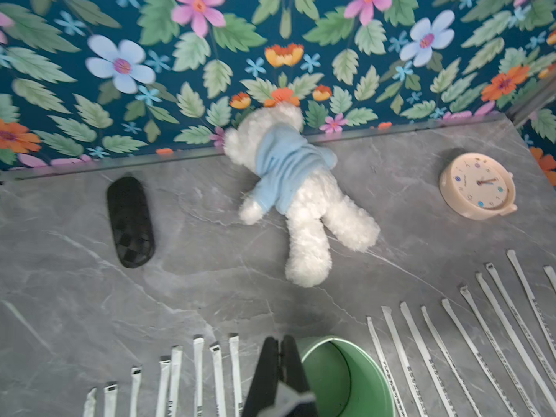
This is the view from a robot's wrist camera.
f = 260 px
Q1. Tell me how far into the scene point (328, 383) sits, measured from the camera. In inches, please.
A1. 15.0

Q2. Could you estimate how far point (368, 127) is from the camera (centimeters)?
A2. 58.0

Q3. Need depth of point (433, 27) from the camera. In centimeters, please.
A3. 40.5

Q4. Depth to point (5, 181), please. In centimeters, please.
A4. 49.8

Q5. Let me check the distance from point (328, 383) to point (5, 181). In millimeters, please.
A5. 668

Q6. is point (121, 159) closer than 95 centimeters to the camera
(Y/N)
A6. Y.

